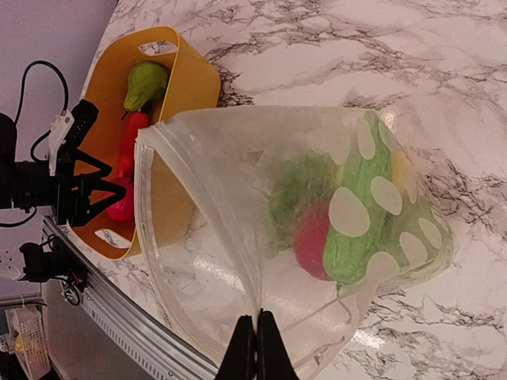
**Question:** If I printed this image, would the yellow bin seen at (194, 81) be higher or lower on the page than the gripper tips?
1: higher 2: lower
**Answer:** 1

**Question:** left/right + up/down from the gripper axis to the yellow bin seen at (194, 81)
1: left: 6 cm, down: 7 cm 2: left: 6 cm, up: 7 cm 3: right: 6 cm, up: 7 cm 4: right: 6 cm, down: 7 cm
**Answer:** 2

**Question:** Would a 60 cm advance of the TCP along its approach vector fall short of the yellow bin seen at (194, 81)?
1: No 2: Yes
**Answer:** 1

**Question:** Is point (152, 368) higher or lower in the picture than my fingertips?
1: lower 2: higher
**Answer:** 1

